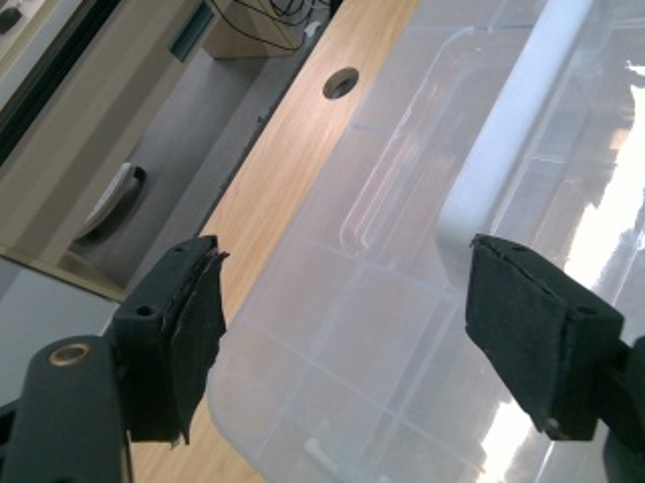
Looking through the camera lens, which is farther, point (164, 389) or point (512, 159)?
point (512, 159)

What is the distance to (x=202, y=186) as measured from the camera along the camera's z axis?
5.522 feet

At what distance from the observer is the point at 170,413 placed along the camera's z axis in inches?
2.87

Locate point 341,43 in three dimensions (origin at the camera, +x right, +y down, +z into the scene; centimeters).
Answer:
(2.4, -26.0, 57.3)

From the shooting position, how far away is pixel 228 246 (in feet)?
1.665

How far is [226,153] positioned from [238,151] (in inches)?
2.60

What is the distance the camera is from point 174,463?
0.406m

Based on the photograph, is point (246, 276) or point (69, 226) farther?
point (69, 226)

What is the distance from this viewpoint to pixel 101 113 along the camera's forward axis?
51.81 inches

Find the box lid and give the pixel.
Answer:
[398, 302]

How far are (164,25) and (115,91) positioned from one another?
27.6cm

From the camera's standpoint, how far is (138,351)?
69 millimetres

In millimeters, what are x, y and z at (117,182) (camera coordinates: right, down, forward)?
(-890, -259, 1856)

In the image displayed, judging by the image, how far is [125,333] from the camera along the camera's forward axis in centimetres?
6.8

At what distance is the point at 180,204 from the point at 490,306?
1721 millimetres

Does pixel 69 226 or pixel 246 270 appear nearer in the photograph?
pixel 246 270

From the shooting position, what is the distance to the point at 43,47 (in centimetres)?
113.7

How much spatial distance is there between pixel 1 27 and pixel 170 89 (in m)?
0.497
